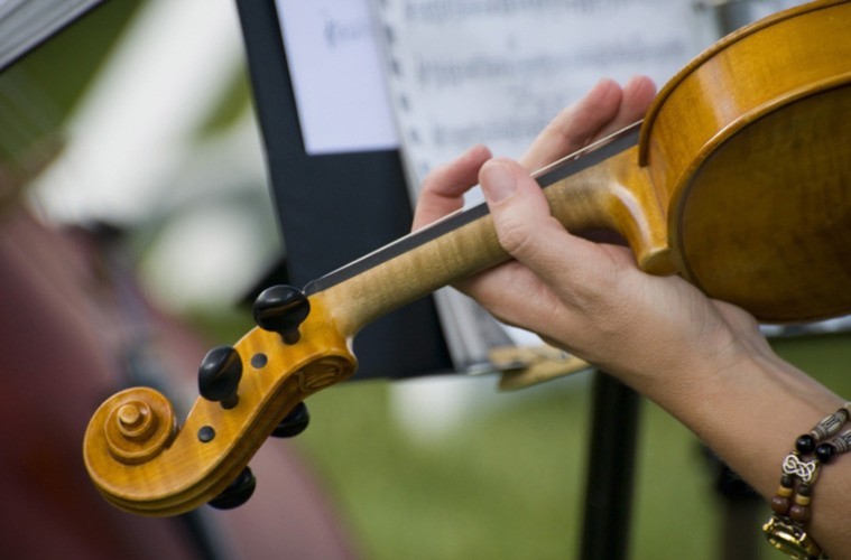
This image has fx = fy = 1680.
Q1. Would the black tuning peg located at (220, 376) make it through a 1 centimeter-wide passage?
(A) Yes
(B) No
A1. (B)

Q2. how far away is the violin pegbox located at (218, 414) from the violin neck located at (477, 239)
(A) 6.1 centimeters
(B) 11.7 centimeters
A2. (B)

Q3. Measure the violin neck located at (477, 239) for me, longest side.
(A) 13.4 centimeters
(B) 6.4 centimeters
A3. (A)

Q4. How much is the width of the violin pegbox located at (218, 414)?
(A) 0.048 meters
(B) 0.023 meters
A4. (A)

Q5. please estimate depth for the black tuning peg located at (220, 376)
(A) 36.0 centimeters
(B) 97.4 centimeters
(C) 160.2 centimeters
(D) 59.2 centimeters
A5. (D)

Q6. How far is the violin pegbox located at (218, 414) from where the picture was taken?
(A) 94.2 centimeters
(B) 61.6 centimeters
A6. (B)

